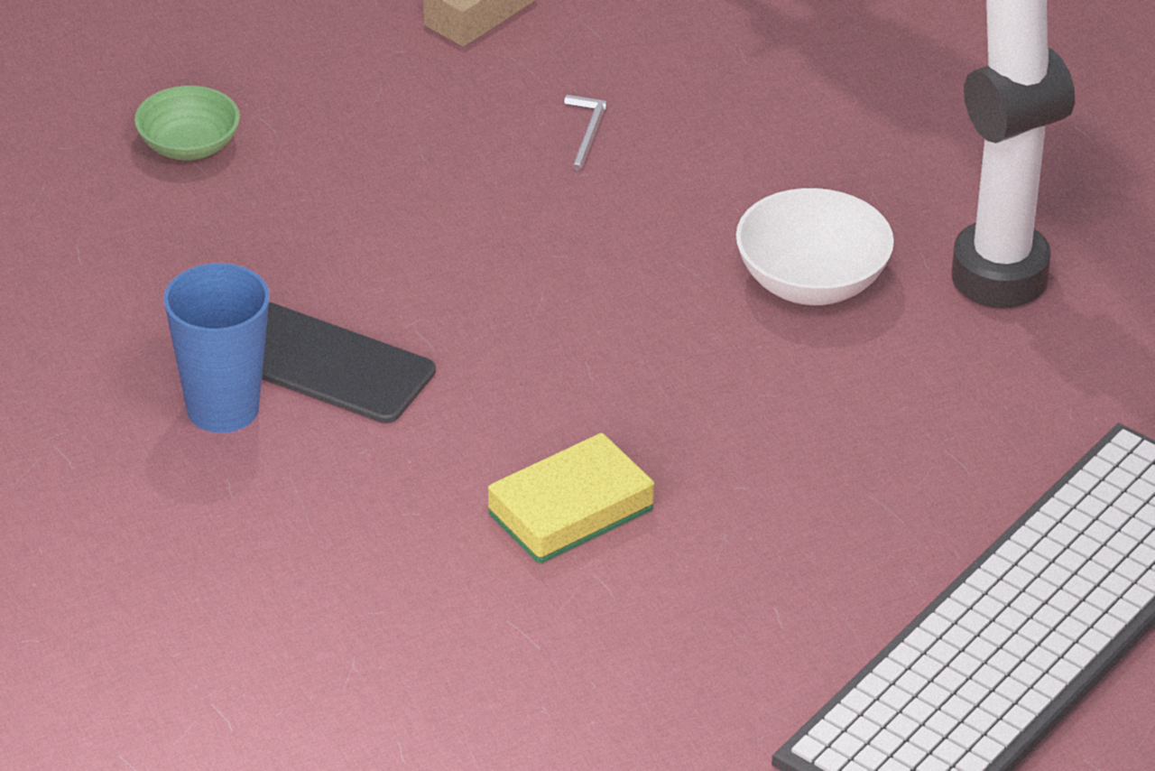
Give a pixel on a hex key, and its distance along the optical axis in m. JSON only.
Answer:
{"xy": [591, 125], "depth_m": 3.283}

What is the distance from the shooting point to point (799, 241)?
317.5 centimetres

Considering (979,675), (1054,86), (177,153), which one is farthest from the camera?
(177,153)

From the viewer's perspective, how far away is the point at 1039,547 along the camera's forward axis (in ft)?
9.544

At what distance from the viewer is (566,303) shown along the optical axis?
312.8cm

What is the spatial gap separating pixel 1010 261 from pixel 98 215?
0.712 m

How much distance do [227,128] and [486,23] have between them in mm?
253

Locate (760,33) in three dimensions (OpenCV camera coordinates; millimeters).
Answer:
(152, -292, 3392)

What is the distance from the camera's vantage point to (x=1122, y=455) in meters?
2.983

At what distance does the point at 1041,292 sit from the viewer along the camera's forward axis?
3138 mm

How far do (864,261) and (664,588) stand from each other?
0.385 metres

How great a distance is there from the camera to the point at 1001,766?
2753 millimetres

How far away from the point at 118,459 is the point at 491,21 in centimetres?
59.4

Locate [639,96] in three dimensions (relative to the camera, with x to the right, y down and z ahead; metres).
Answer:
(0.050, -0.236, 3.325)

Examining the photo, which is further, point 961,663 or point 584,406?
point 584,406

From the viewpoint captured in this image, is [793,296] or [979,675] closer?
[979,675]

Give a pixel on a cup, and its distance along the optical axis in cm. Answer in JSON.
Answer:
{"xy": [218, 342], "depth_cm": 294.0}

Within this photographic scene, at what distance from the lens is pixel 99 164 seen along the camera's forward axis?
10.655ft

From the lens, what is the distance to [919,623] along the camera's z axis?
9.364 feet
